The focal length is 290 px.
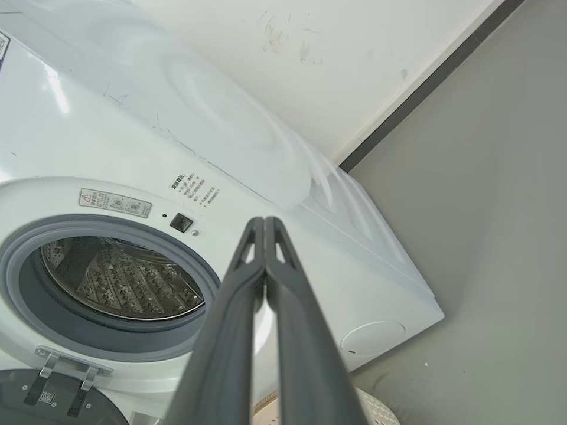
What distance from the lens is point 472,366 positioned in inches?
18.58

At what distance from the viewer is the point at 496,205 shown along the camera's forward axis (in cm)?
57.8

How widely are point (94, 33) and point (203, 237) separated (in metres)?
0.289

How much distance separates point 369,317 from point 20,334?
1.987 ft

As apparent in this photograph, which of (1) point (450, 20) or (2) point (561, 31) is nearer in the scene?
(2) point (561, 31)

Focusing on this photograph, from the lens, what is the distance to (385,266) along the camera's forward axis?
1.599 ft

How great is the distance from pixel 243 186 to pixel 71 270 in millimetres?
519

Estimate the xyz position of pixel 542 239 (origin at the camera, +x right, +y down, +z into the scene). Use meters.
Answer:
(0.419, 0.043, 0.489)

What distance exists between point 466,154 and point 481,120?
0.096m

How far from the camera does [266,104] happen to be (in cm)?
89.0

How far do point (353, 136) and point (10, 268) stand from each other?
91.9cm

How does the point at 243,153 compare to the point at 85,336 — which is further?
the point at 85,336

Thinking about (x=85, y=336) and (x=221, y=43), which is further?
(x=221, y=43)

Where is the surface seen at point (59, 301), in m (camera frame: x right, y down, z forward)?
(-0.412, 0.166, 0.503)

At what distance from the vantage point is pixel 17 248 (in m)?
0.359

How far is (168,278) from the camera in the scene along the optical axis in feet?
2.630

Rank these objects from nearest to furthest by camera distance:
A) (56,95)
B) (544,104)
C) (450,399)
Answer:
(56,95) → (450,399) → (544,104)

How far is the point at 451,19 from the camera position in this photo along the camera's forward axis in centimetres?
79.3

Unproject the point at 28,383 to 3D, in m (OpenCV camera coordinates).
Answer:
(-0.438, 0.297, 0.456)

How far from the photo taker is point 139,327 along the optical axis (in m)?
0.586

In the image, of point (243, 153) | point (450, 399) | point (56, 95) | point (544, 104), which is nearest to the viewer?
point (56, 95)

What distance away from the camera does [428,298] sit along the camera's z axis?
0.534 m

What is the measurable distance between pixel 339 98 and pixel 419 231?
46.3 cm
